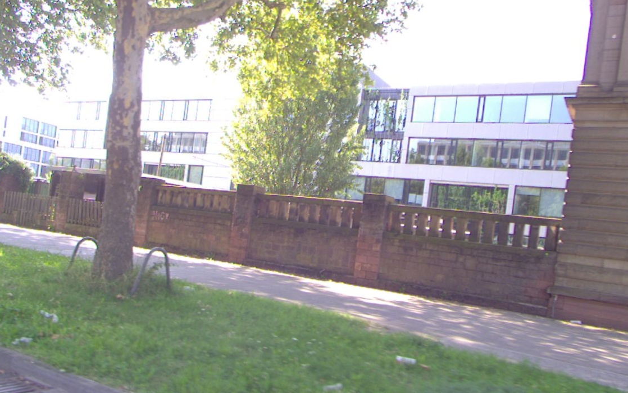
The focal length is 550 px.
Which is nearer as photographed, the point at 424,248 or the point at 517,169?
the point at 424,248

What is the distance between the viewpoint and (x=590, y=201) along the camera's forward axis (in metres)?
13.5

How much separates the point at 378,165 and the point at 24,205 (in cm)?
3515

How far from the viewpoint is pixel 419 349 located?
7204mm

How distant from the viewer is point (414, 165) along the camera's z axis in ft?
171

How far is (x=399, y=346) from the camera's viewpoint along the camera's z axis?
7.35m

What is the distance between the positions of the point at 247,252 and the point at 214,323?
10.9 meters

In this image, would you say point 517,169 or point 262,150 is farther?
point 517,169

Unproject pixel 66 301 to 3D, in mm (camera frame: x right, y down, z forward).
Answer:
(-3413, 1394, 7486)

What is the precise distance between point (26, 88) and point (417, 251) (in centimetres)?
1702

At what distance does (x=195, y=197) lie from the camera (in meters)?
19.9

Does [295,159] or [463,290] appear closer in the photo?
[463,290]

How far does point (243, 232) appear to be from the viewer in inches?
721

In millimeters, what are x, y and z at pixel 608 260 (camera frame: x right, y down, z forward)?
(6936, 1453, 13099)

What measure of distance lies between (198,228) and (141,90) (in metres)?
10.5

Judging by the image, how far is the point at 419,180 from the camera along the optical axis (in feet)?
170

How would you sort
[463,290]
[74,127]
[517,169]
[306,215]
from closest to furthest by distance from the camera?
[463,290] < [306,215] < [517,169] < [74,127]

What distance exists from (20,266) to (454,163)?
44.0m

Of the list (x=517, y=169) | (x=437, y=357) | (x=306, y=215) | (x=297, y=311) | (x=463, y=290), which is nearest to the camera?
(x=437, y=357)

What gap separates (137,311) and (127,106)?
135 inches

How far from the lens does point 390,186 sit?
53281mm

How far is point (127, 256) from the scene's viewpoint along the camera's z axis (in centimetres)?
919

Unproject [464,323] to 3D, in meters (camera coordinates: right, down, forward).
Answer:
(2.96, 2.40, 10.79)
